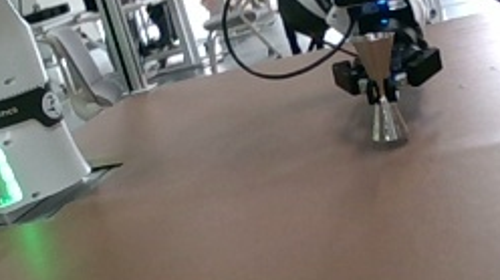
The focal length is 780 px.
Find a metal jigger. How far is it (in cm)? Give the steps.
Pixel: (373, 49)
Edges: (372, 35), (389, 143)
Size in the image = √((389 - 372)² + (143 - 35)²) = 109 px
Physical size ≈ 12.4 cm
Depth = focal length × physical size / size in the image = 780 × 12.4 / 109 = 88.7 cm
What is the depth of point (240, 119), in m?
1.201
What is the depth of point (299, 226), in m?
0.719
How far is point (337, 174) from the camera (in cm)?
83.6
